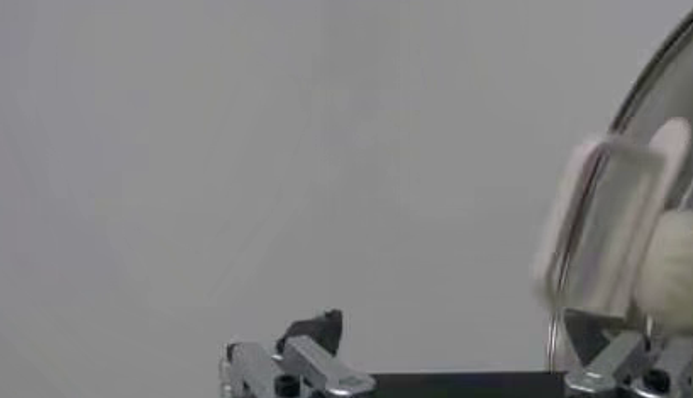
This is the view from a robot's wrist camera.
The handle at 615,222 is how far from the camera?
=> Approx. 351 millimetres
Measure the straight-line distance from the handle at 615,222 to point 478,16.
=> Approx. 295 millimetres
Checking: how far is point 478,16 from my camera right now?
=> Approx. 559 millimetres
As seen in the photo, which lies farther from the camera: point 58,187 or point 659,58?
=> Point 58,187
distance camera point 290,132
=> Approx. 567 millimetres
